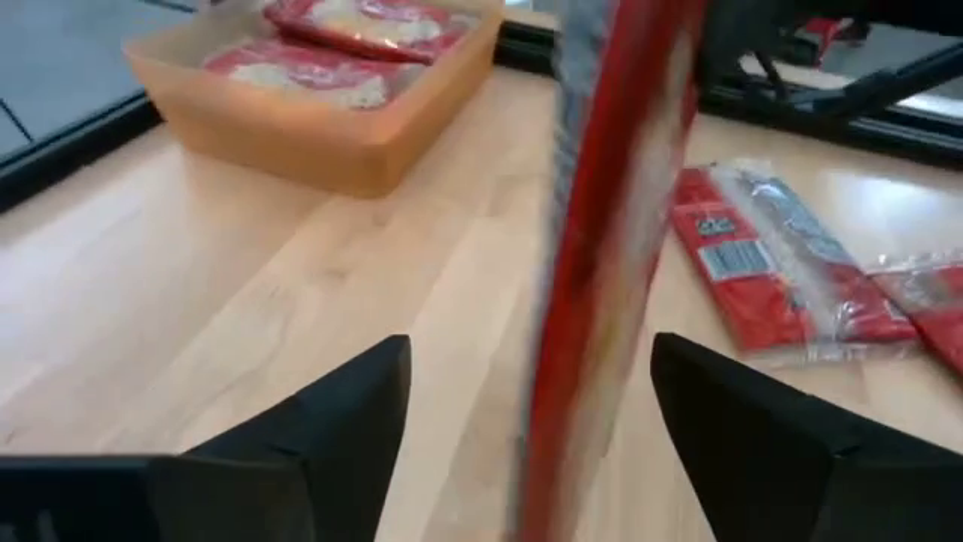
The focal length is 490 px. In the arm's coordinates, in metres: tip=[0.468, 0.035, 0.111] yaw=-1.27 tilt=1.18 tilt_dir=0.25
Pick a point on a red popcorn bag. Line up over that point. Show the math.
Red popcorn bag: pixel (399, 30)
Going straight down, the gripper lands: below the picture
Error right in the picture ≈ -0.075 m
Error up in the picture ≈ 0.352 m
Picture right, in the arm's axes = (cos(yaw), sin(yaw)) = (cos(-1.27), sin(-1.27)) = (0.296, -0.955)
Picture up, in the arm's axes = (-sin(yaw), cos(yaw)) = (0.955, 0.296)
Move = error right · picture right + error up · picture up = -0.075 · (0.296, -0.955) + 0.352 · (0.955, 0.296) = (0.314, 0.176) m
Goal = tip + move = (0.468, 0.035) + (0.314, 0.176) = (0.782, 0.211) m
Length of the move = √(0.314² + 0.176²) = 0.360 m
Lined up before the move (within 0.02 m)? 0.360 ≥ 0.02, so no
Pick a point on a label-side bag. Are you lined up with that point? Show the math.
Label-side bag: pixel (798, 295)
Going straight down, the gripper lands: below the picture
Error right in the picture ≈ 0.178 m
Error up in the picture ≈ 0.127 m
Picture right, in the arm's axes = (cos(yaw), sin(yaw)) = (cos(-1.27), sin(-1.27)) = (0.296, -0.955)
Picture up, in the arm's axes = (-sin(yaw), cos(yaw)) = (0.955, 0.296)
Move = error right · picture right + error up · picture up = 0.178 · (0.296, -0.955) + 0.127 · (0.955, 0.296) = (0.174, -0.132) m
Goal = tip + move = (0.468, 0.035) + (0.174, -0.132) = (0.642, -0.097) m
Length of the move = √(0.174² + (-0.132)²) = 0.218 m
Lined up (within 0.02 m)? 0.218 ≥ 0.02, so no
